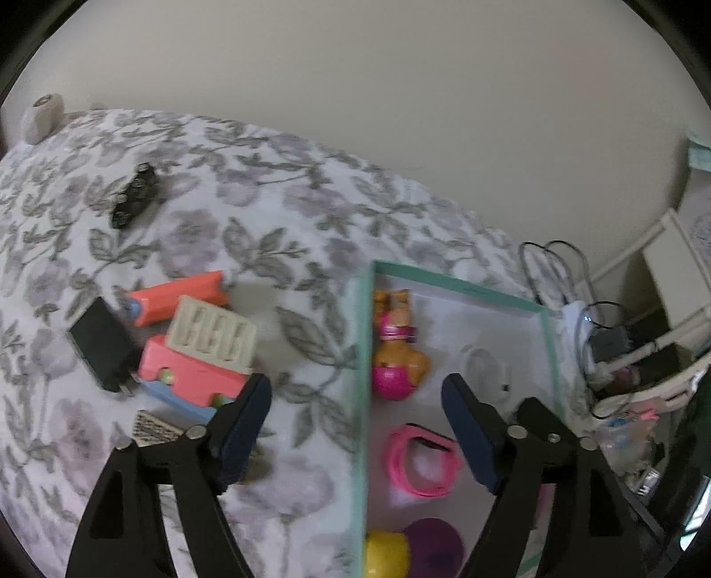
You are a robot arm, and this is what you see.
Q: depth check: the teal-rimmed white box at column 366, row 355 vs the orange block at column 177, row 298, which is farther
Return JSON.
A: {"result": "teal-rimmed white box"}
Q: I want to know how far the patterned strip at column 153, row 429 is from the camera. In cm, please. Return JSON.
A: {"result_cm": 11.8}
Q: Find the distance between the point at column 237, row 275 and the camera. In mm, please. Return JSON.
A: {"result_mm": 195}
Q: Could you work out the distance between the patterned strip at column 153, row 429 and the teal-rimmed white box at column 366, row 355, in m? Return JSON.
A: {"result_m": 0.145}
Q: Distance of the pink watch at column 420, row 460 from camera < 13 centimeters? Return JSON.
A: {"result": false}
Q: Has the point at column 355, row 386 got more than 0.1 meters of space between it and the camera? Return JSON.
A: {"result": true}
